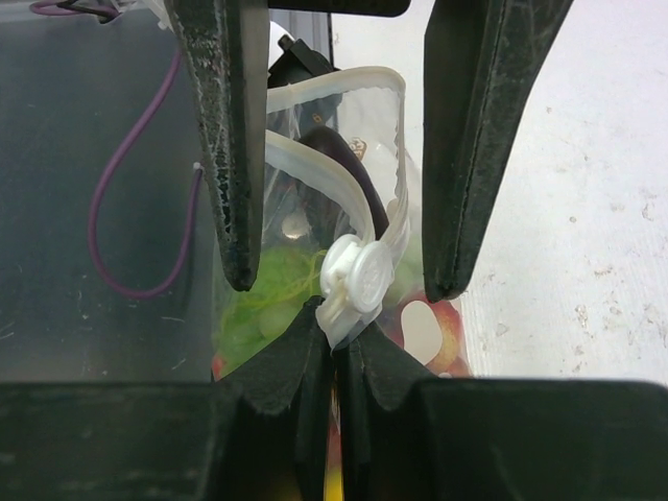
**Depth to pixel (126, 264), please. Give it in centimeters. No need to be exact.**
49

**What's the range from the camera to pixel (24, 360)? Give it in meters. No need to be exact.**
0.46

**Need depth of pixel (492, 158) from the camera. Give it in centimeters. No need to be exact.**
8

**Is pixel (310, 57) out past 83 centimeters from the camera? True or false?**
false

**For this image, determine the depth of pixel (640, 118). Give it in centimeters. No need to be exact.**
50

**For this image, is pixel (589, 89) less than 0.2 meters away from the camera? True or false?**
false

